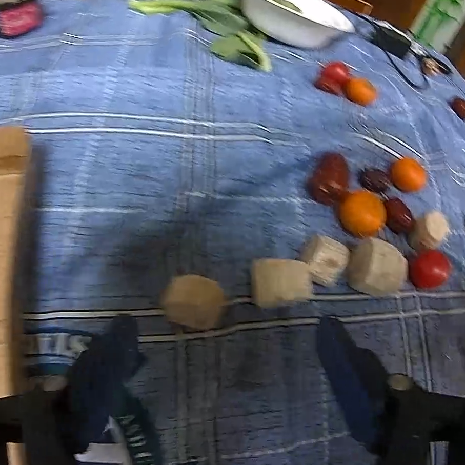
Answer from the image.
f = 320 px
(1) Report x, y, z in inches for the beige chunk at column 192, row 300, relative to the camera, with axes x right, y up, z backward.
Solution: (-0.7, -1.3, -5.9)
